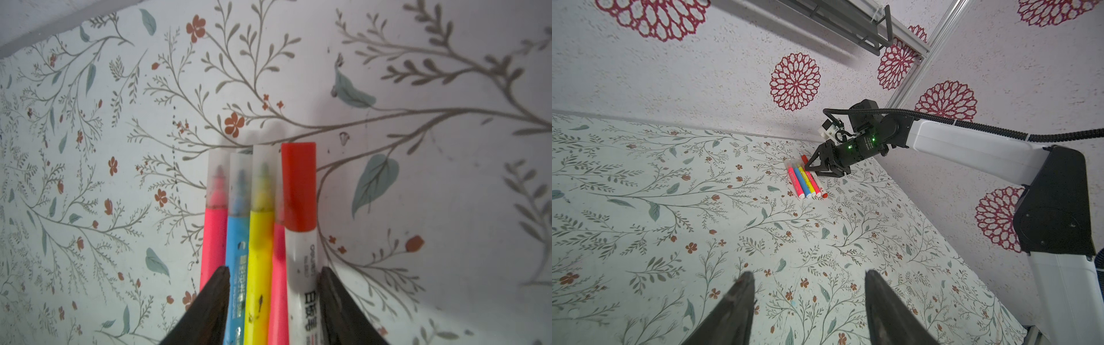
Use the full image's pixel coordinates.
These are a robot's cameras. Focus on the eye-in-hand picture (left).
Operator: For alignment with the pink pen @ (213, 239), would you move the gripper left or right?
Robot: left
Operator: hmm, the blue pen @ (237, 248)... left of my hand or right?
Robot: left
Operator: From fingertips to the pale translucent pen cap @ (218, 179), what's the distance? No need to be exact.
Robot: 0.07 m
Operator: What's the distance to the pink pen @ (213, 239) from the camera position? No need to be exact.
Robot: 0.12 m
